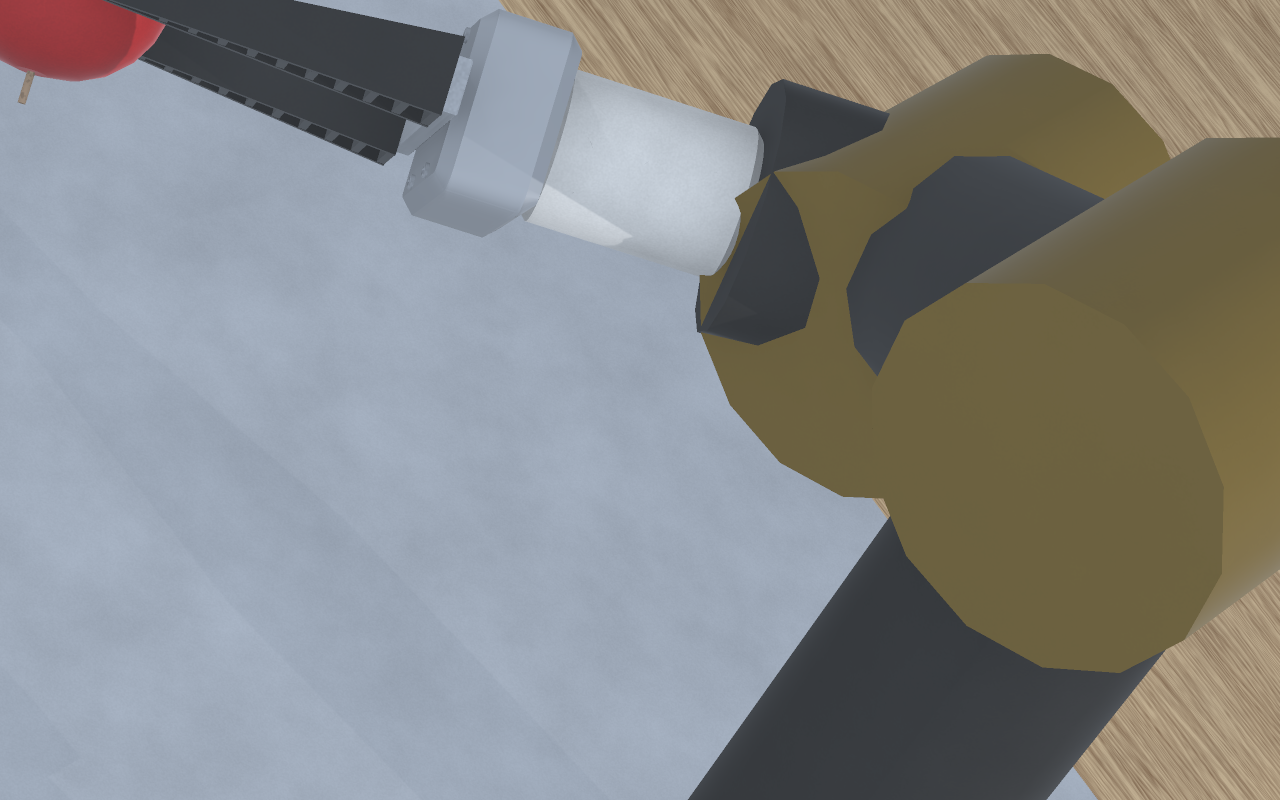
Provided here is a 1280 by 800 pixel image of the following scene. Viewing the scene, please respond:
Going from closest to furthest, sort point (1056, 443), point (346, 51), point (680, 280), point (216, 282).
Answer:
1. point (1056, 443)
2. point (346, 51)
3. point (216, 282)
4. point (680, 280)

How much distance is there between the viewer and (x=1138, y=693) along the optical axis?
319.3 centimetres

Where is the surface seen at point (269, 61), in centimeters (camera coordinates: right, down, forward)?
(-11.2, -10.2, 148.1)

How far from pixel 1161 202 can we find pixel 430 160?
300 mm

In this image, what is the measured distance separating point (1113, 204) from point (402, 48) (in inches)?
10.26

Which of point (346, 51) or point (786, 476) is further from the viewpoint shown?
point (786, 476)

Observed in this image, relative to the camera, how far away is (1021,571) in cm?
128.2

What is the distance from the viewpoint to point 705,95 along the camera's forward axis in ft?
10.946

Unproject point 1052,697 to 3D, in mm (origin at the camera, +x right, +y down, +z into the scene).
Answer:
(112, 81, 1334)

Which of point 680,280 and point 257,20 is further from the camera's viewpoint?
point 680,280

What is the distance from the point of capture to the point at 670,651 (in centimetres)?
185.1

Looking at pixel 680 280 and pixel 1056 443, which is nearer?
pixel 1056 443

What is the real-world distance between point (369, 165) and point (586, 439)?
0.463 feet

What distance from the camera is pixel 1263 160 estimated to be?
131.6cm

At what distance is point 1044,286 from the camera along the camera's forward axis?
1.244 m

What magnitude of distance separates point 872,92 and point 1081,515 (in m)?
2.176

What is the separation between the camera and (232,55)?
5.109 ft

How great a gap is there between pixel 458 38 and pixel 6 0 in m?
0.139

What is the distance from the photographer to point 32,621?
171.1cm

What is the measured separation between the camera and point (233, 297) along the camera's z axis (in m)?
1.850

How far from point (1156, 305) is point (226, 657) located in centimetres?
58.4

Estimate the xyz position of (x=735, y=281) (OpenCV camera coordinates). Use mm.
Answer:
(29, -37, 1512)

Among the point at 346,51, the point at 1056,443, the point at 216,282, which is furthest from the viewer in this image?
the point at 216,282
